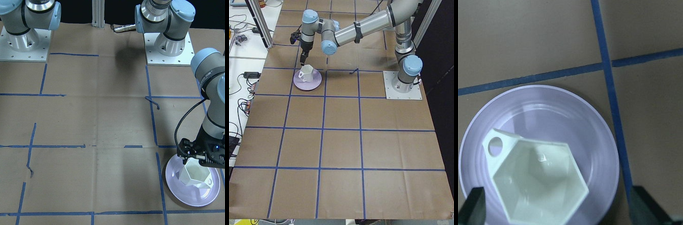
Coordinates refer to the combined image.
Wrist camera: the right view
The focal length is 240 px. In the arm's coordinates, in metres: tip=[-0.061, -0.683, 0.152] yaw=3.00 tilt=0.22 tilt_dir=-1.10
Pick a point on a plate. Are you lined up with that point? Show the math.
Plate: pixel (595, 133)
Spot straight below the gripper: (564, 155)
Gap right in the image ≈ 0.039 m
Gap up in the image ≈ 0.029 m
Image right, in the arm's axes = (cos(yaw), sin(yaw)) = (cos(3.00), sin(3.00)) = (-0.990, 0.141)
Image up, in the arm's axes = (-sin(yaw), cos(yaw)) = (-0.141, -0.990)
Move = gap right × image right + gap up × image up = 0.039 × (-0.990, 0.141) + 0.029 × (-0.141, -0.990) = (-0.043, -0.023) m
Goal = tip + move = (-0.061, -0.683) + (-0.043, -0.023) = (-0.104, -0.706) m
Length of the move = √((-0.043)² + (-0.023)²) = 0.049 m
Lined up (within 0.02 m)? 0.049 ≥ 0.02, so no
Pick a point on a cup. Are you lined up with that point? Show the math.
Cup: pixel (535, 184)
Spot straight below the gripper: (564, 155)
Gap right in the image ≈ -0.037 m
Gap up in the image ≈ -0.037 m
Image right, in the arm's axes = (cos(yaw), sin(yaw)) = (cos(3.00), sin(3.00)) = (-0.990, 0.141)
Image up, in the arm's axes = (-sin(yaw), cos(yaw)) = (-0.141, -0.990)
Move = gap right × image right + gap up × image up = -0.037 × (-0.990, 0.141) + (-0.037) × (-0.141, -0.990) = (0.042, 0.031) m
Goal = tip + move = (-0.061, -0.683) + (0.042, 0.031) = (-0.019, -0.652) m
Length of the move = √(0.042² + 0.031²) = 0.052 m
Lined up (within 0.02 m)? 0.052 ≥ 0.02, so no
